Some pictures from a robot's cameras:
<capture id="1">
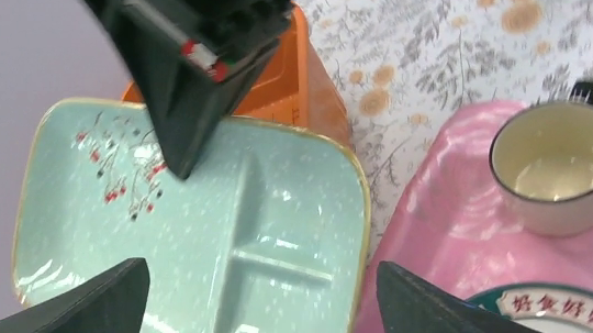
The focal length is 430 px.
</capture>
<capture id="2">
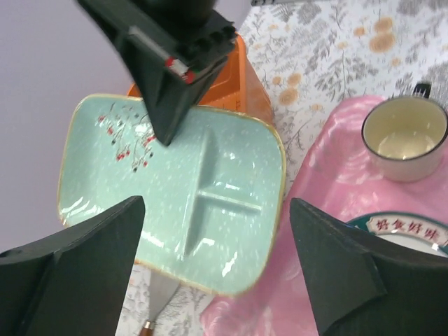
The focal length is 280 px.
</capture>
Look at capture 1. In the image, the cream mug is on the right.
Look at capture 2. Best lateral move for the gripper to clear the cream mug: left.
